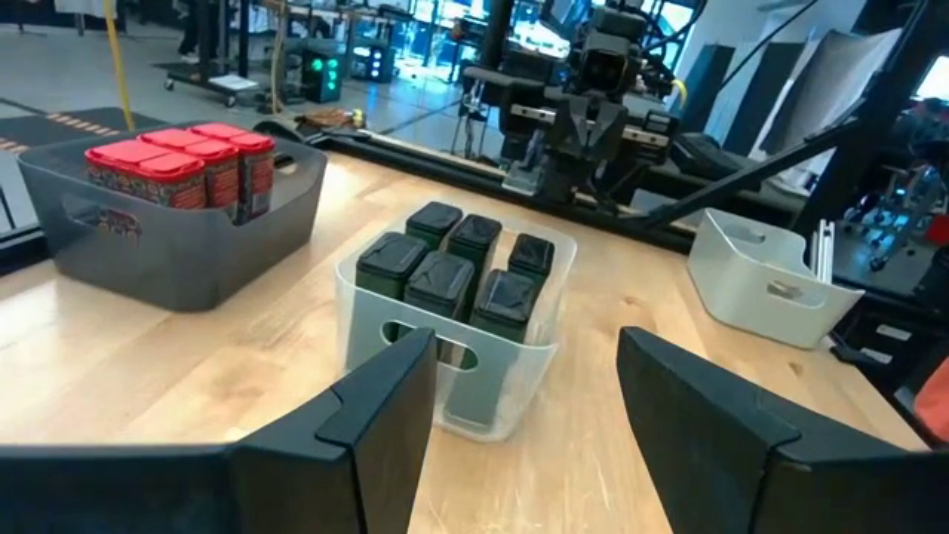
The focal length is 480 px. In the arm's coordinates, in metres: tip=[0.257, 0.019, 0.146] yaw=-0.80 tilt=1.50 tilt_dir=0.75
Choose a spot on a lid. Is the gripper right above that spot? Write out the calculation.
Lid: at (390, 258)
Where the gripper would land: below the picture
Gap right in the picture: about -0.049 m
Gap up in the picture: about 0.180 m
Picture right, in the arm's axes = (cos(yaw), sin(yaw)) = (cos(-0.80), sin(-0.80)) = (0.697, -0.717)
Picture up, in the arm's axes = (-sin(yaw), cos(yaw)) = (0.717, 0.697)
Move = gap right * picture right + gap up * picture up = -0.049 * (0.697, -0.717) + 0.180 * (0.717, 0.697) = (0.095, 0.161) m
Target = tip + move = (0.257, 0.019) + (0.095, 0.161) = (0.352, 0.180) m
Length of the move = sqrt(0.095^2 + 0.161^2) = 0.187 m
Lined up (within 0.02 m)? 0.187 >= 0.02, so no
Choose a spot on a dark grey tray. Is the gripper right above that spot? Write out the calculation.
Dark grey tray: at (180, 266)
Where the gripper would land: below the picture
Gap right in the picture: about -0.187 m
Gap up in the picture: about 0.198 m
Picture right, in the arm's axes = (cos(yaw), sin(yaw)) = (cos(-0.80), sin(-0.80)) = (0.697, -0.717)
Picture up, in the arm's axes = (-sin(yaw), cos(yaw)) = (0.717, 0.697)
Move = gap right * picture right + gap up * picture up = -0.187 * (0.697, -0.717) + 0.198 * (0.717, 0.697) = (0.012, 0.272) m
Target = tip + move = (0.257, 0.019) + (0.012, 0.272) = (0.269, 0.291) m
Length of the move = sqrt(0.012^2 + 0.272^2) = 0.272 m
Lined up (within 0.02 m)? 0.272 >= 0.02, so no
